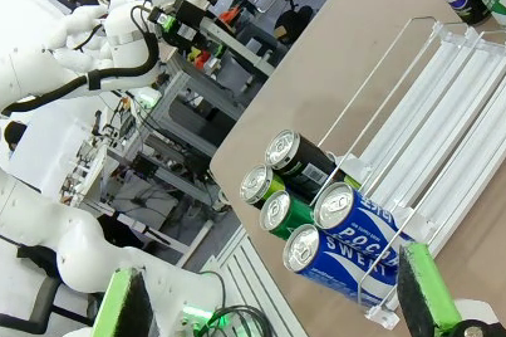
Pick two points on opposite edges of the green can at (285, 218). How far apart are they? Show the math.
Actual size: about 4.9 cm
Edge pixels: (275, 235), (297, 199)
Size in pixels = sqrt((297 - 275)^2 + (235 - 199)^2) = 42 px
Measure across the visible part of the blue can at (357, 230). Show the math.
Actual size: about 5.1 cm
Edge pixels: (349, 246), (374, 203)
Size in pixels = sqrt((374 - 349)^2 + (246 - 203)^2) = 50 px
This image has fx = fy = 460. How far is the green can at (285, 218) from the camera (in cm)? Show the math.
Depth = focal length * actual size / size in pixels = 460 * 4.9 / 42 = 53.7 cm
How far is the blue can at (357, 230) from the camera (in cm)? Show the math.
Depth = focal length * actual size / size in pixels = 460 * 5.1 / 50 = 46.9 cm
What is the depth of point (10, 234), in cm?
73.9
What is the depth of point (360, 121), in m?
0.74
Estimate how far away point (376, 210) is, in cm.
46.1
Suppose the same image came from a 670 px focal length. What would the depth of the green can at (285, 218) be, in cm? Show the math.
Depth = focal length * actual size / size in pixels = 670 * 4.9 / 42 = 78.2 cm
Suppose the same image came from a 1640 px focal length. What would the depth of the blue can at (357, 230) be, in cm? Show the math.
Depth = focal length * actual size / size in pixels = 1640 * 5.1 / 50 = 167.3 cm
